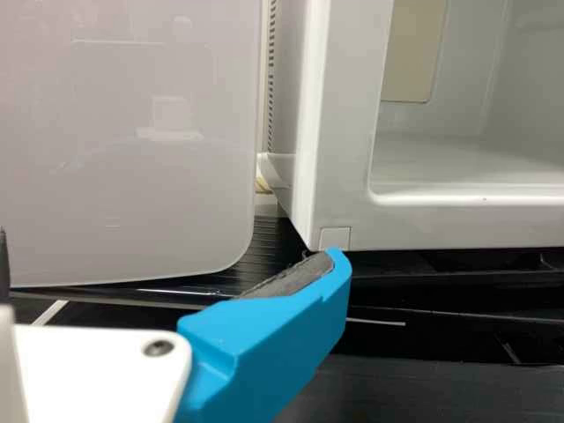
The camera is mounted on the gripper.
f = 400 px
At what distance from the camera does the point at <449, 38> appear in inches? Roughly 18.5 inches
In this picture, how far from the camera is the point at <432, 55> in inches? Roughly 18.7 inches
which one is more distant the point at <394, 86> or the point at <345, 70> The point at <394, 86>
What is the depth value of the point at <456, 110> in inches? Roughly 19.7 inches
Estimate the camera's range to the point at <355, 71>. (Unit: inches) Roughly 8.0 inches
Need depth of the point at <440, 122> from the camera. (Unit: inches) Roughly 19.9 inches
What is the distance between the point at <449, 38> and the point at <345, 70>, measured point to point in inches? Roughly 13.5 inches
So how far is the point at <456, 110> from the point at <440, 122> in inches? Roughly 0.9 inches
